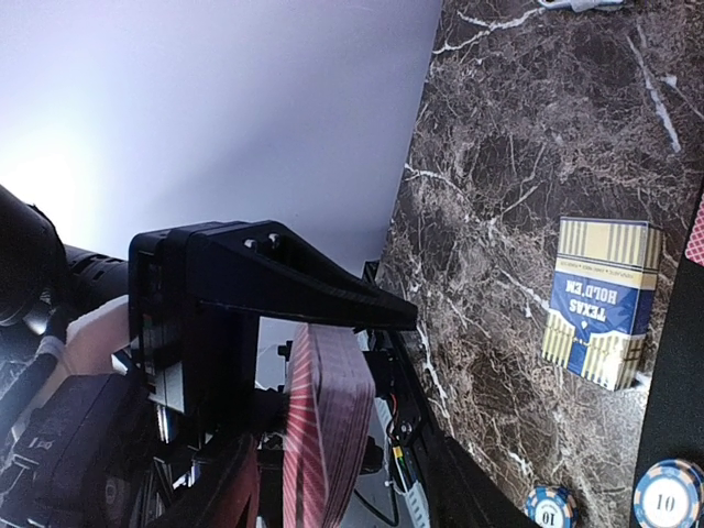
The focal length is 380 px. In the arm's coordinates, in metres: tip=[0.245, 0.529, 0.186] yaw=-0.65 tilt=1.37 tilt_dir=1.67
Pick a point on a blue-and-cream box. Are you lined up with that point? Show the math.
Blue-and-cream box: pixel (604, 303)
Going straight down, the gripper lands at: (343, 455)
Error right in the picture ≈ -0.020 m, ignoring height (the point only appears right of the landing spot because of the viewpoint)
Error up in the picture ≈ 0.056 m
Picture right, in the arm's axes = (cos(yaw), sin(yaw)) = (cos(-0.65), sin(-0.65)) = (0.796, -0.605)
Picture up, in the arm's axes = (-sin(yaw), cos(yaw)) = (0.605, 0.796)
Move = error right × picture right + error up × picture up = -0.020 × (0.796, -0.605) + 0.056 × (0.605, 0.796) = (0.018, 0.057) m
New position = tip + move = (0.245, 0.529) + (0.018, 0.057) = (0.263, 0.586) m
Length of the move = √(0.018² + 0.057²) = 0.060 m
Lined up (within 0.02 m)? 0.060 ≥ 0.02, so no
